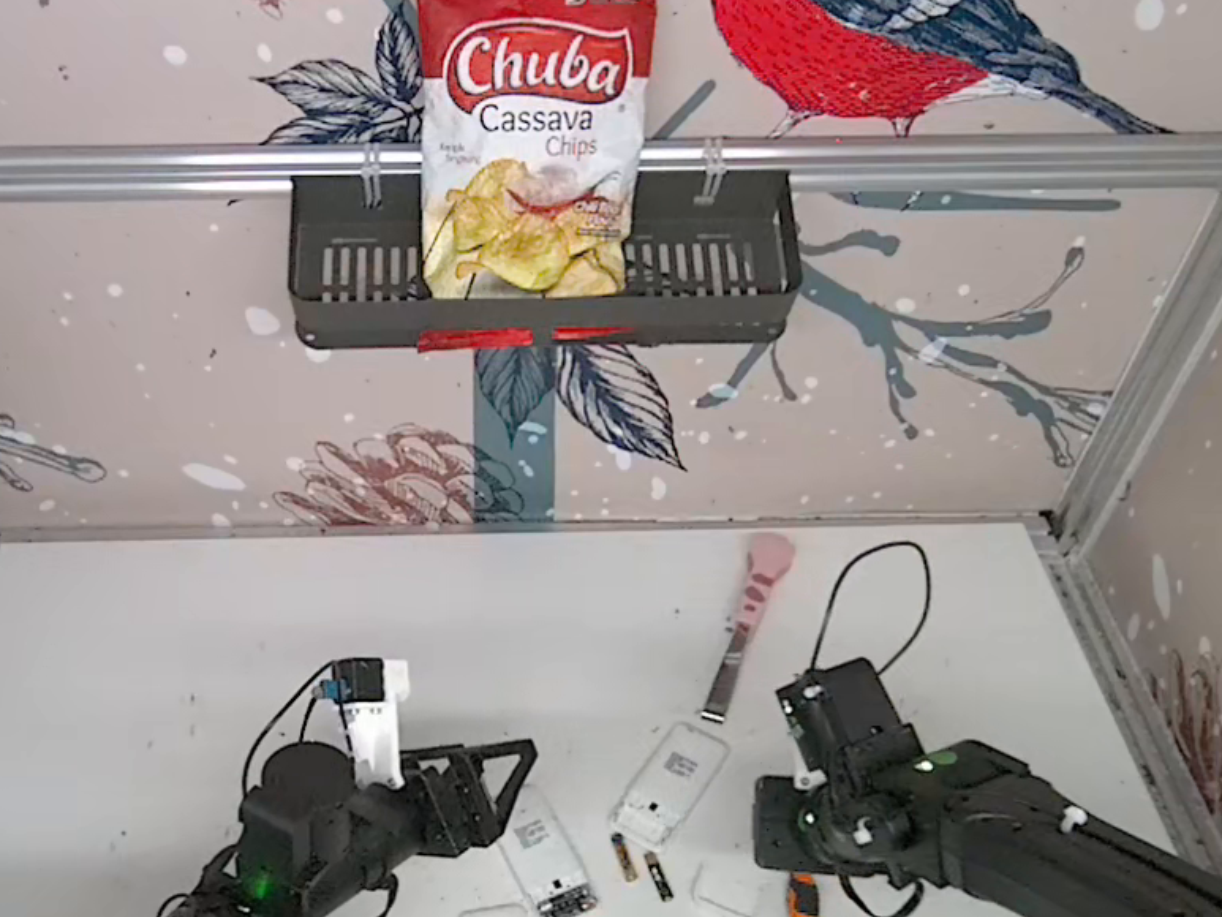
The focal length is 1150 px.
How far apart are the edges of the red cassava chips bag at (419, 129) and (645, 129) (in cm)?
17.1
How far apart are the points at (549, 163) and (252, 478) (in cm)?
50.5
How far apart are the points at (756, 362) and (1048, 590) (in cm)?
39.5
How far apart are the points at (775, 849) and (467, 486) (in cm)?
56.9
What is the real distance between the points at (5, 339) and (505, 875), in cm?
69.0
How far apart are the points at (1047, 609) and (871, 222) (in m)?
0.448
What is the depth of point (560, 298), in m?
0.895
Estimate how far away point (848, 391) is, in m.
1.155
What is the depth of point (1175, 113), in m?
0.936
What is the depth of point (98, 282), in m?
1.062
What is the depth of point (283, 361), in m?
1.129
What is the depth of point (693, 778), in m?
1.016
